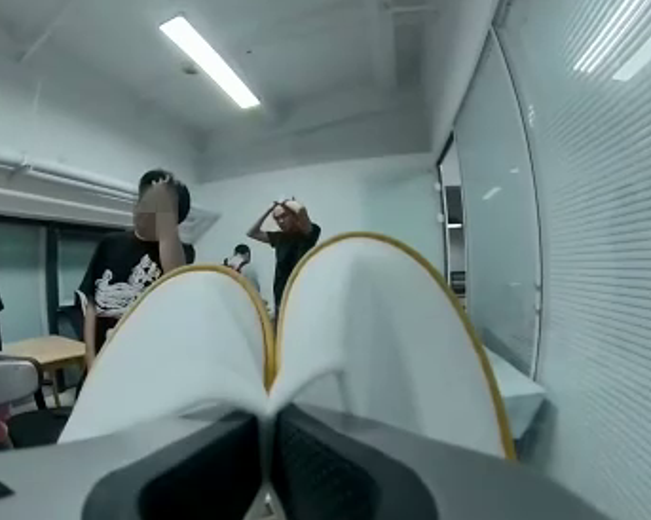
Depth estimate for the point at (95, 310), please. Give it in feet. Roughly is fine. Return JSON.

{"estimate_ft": 3}

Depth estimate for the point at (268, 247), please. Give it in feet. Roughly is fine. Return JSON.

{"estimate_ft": 11}

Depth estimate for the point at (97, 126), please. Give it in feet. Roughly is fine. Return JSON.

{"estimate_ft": 7}

